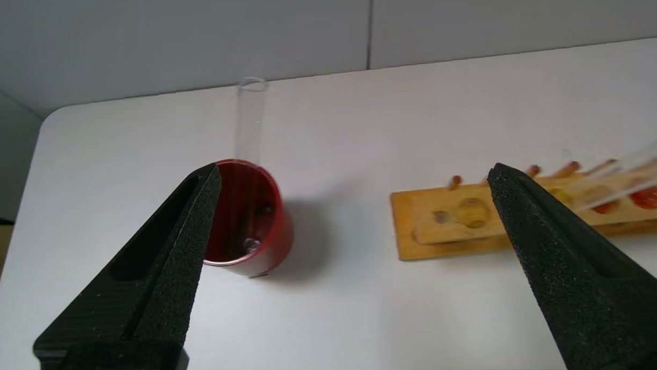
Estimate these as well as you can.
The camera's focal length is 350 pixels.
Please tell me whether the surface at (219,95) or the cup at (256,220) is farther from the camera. The surface at (219,95).
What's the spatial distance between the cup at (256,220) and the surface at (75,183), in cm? About 21.7 cm.
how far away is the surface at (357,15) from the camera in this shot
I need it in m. About 0.330 m.
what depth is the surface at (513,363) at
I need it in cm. About 28.4 cm.
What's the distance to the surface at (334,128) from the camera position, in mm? About 380 mm.
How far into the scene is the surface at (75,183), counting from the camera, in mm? About 382 mm.
